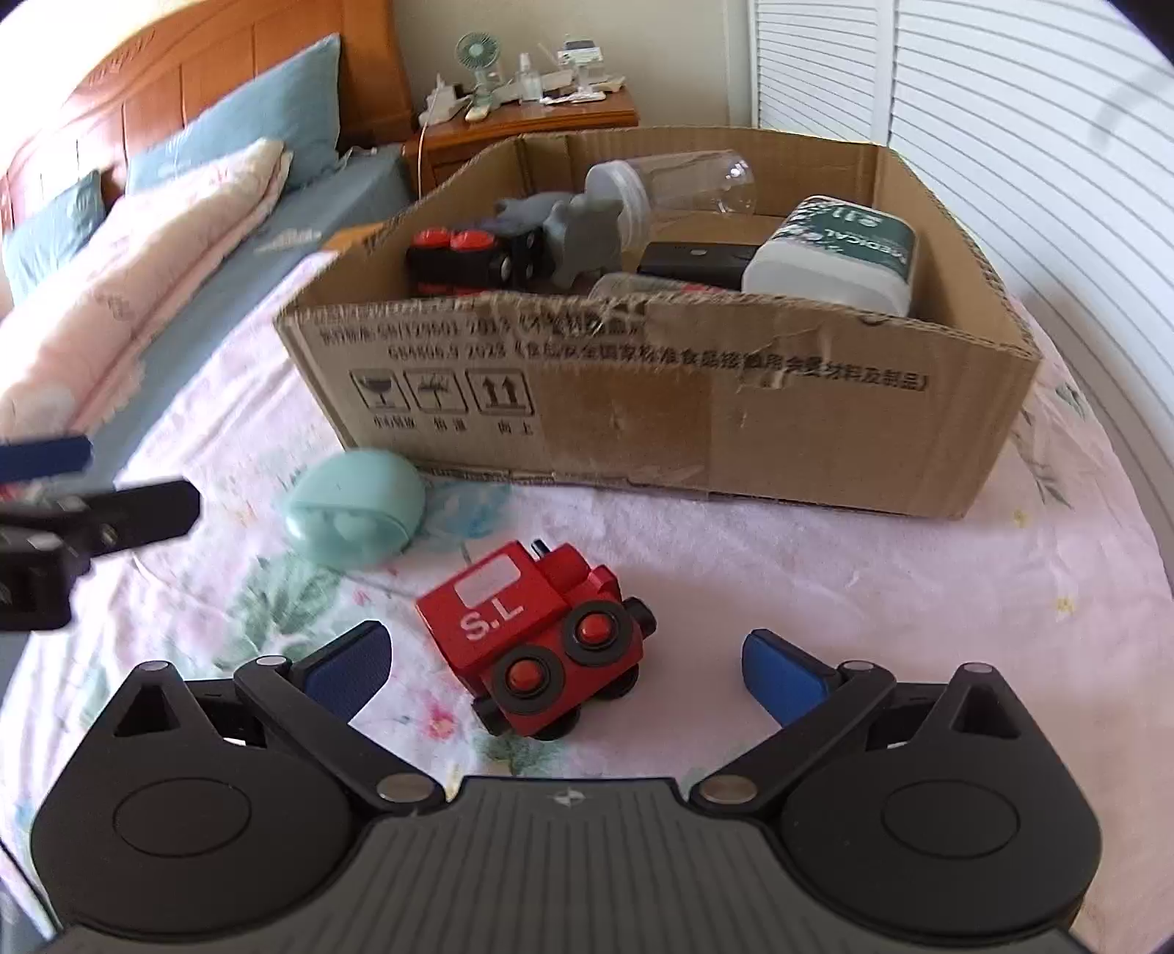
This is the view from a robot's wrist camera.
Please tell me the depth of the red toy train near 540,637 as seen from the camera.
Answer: Estimated at 0.136 m.
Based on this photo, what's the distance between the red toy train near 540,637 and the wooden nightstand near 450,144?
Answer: Estimated: 1.081 m.
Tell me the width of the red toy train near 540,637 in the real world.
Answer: It measures about 0.048 m.
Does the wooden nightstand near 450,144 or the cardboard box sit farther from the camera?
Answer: The wooden nightstand is the more distant one.
